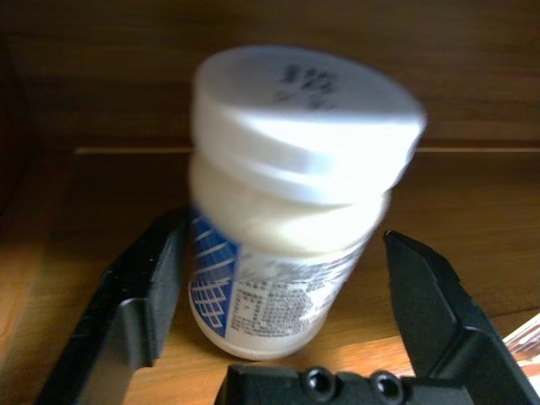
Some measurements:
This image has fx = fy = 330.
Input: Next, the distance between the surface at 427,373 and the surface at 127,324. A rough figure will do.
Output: approx 0.07 m
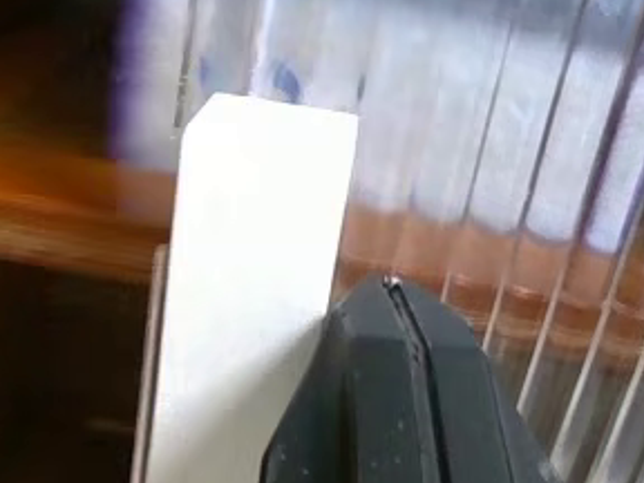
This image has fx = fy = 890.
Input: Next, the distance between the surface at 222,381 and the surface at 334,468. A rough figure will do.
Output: approx 0.03 m
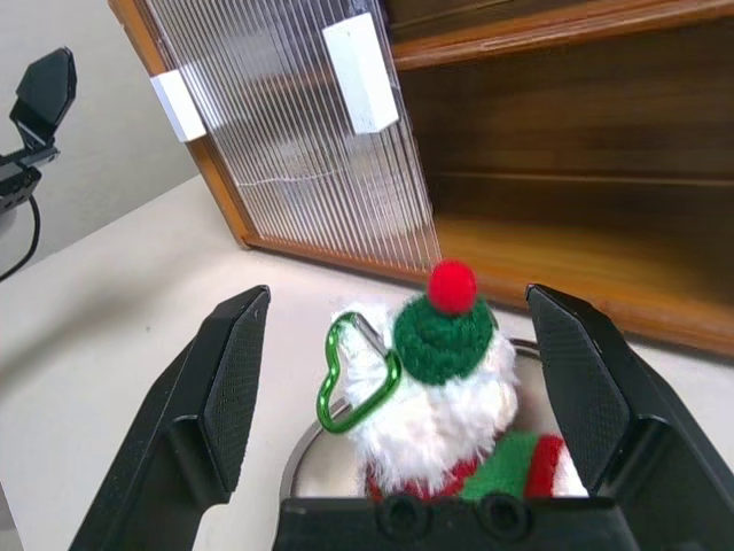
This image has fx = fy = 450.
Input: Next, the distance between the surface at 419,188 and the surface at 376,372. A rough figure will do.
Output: approx 0.14 m
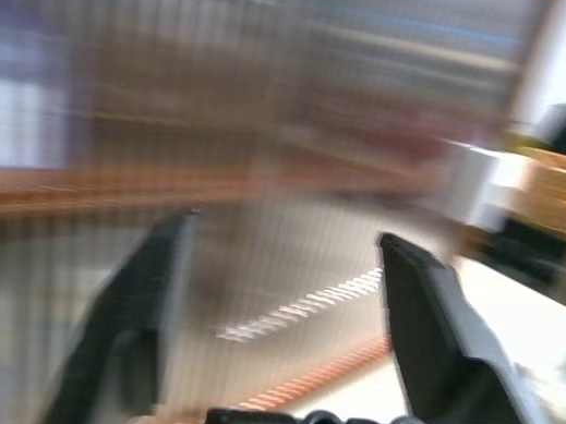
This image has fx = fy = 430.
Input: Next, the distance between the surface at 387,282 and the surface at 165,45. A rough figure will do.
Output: approx 0.12 m
